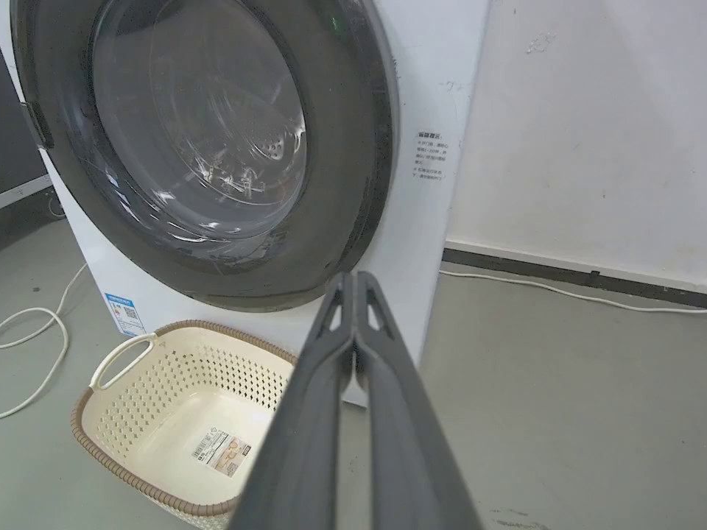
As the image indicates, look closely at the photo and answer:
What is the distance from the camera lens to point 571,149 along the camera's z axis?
0.796m

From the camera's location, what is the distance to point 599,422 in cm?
64.5

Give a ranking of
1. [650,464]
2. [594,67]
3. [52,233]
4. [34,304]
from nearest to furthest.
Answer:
[650,464] < [594,67] < [34,304] < [52,233]

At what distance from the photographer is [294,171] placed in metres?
0.443

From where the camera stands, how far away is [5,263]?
1.002 meters

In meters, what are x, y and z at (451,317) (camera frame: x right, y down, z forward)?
(0.233, 0.125, 0.863)

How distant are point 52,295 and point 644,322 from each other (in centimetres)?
146.9

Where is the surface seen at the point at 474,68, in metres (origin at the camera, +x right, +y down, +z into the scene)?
(0.103, -0.168, 0.306)

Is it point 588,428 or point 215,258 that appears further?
point 588,428

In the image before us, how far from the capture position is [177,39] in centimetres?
39.8

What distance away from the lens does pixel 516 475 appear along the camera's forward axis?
568 mm

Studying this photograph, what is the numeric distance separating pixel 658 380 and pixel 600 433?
21.4 centimetres

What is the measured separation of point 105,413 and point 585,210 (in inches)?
40.82

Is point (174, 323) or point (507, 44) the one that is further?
point (507, 44)

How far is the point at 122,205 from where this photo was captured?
1.630 ft

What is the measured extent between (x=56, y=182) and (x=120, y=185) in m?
0.157

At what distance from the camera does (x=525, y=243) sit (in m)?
0.944

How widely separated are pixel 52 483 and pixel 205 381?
0.869ft

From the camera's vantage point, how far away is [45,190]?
3.756 feet

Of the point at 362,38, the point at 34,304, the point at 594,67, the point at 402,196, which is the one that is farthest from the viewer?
the point at 34,304

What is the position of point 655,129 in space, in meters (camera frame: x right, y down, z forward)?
(0.625, -0.281, 0.732)

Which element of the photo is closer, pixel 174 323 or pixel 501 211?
pixel 174 323

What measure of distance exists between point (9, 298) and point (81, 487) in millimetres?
638
